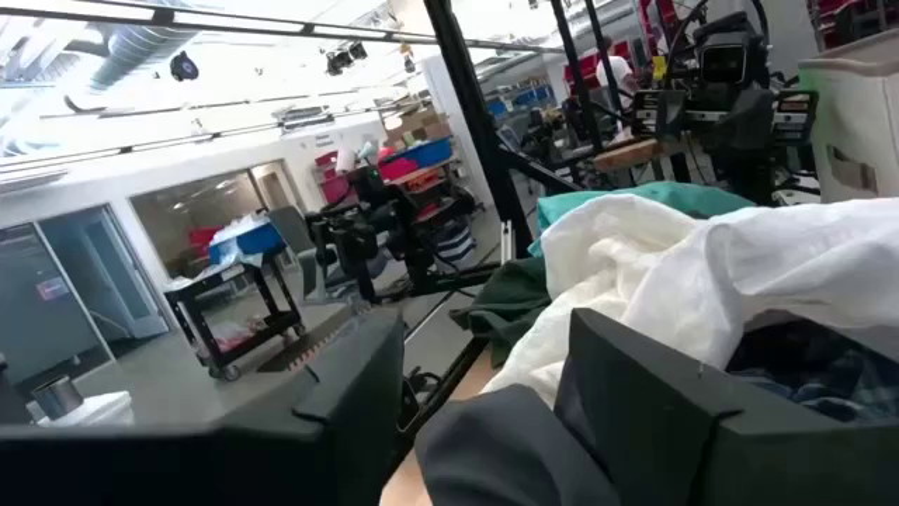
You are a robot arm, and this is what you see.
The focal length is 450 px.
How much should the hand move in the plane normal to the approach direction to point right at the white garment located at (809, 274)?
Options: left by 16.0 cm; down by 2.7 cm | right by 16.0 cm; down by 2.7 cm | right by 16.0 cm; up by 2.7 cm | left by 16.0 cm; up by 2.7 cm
right by 16.0 cm; down by 2.7 cm
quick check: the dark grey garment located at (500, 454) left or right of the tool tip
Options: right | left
right
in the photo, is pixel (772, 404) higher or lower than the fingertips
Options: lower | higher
lower
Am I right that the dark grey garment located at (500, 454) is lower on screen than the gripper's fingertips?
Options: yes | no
yes
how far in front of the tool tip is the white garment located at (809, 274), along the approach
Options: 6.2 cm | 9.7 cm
9.7 cm
